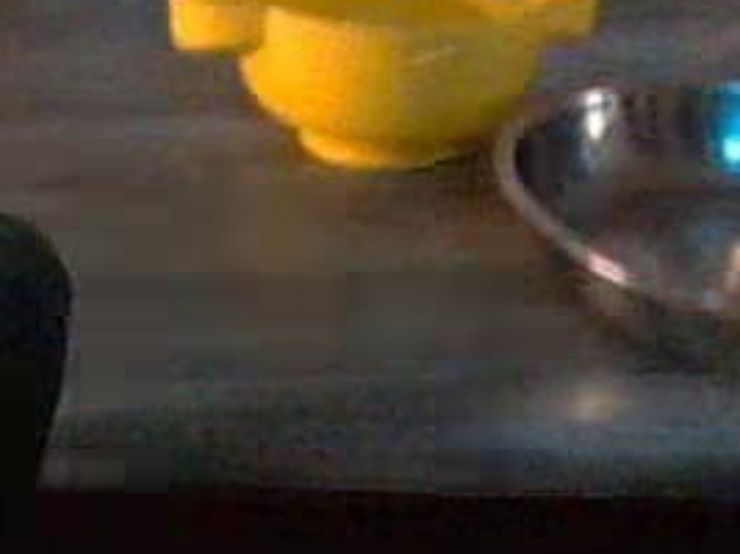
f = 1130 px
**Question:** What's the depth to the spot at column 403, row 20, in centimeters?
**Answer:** about 39cm

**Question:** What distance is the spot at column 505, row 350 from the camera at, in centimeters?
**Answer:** about 27cm

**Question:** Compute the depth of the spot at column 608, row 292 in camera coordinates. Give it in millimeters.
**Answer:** about 259mm

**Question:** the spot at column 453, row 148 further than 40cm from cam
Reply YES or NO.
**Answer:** NO

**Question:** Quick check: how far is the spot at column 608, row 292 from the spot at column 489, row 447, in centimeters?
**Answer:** about 5cm

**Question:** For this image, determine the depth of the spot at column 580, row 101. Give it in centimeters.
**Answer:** about 33cm

